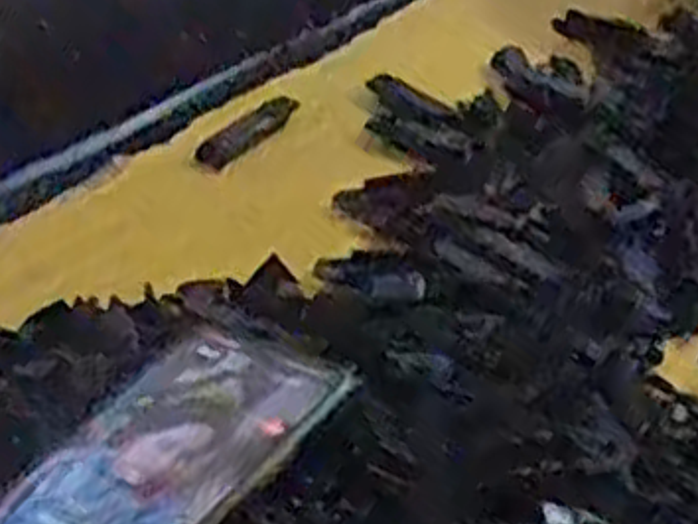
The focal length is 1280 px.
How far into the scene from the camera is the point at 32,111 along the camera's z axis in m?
1.114

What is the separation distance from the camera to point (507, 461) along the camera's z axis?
41.0cm

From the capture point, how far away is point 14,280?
557 mm

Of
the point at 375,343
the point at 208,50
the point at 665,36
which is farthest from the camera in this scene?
the point at 208,50

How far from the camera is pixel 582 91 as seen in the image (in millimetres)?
647

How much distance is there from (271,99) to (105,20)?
490mm

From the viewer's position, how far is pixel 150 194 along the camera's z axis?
60.6 cm

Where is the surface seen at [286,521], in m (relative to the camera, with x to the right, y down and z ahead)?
(-0.019, 0.079, 0.390)

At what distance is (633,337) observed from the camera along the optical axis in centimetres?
49.3

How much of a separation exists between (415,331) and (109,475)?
0.128 meters

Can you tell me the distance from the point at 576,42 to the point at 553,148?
12.5 centimetres

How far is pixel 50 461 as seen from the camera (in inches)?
16.82

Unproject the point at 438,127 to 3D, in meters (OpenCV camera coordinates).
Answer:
(0.044, -0.066, 0.634)

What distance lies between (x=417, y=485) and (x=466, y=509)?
0.056 ft

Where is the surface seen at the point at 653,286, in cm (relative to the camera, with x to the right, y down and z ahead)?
(12.2, 1.0, 51.7)

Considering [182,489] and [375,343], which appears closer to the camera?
[182,489]

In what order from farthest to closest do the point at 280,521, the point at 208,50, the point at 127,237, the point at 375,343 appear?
the point at 208,50 → the point at 127,237 → the point at 375,343 → the point at 280,521

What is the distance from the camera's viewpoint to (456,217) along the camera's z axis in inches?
22.63

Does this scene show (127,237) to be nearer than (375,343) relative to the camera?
No

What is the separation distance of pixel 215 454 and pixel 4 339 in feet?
0.497

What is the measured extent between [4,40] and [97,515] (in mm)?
741

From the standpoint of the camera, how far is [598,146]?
59.7 centimetres

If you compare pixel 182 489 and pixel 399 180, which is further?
pixel 399 180
